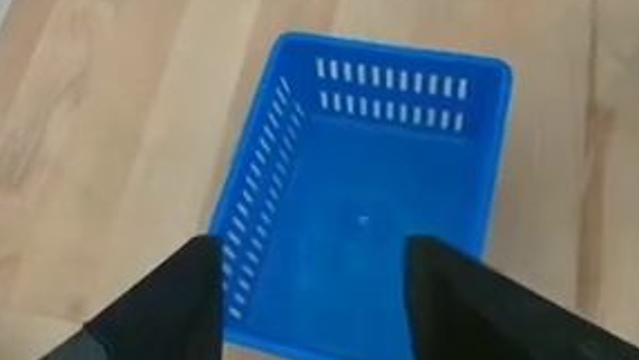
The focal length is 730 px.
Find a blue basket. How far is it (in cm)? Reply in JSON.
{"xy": [367, 193], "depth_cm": 36.7}
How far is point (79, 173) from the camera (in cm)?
41.3
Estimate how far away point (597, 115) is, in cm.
36.3
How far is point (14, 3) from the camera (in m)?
0.486
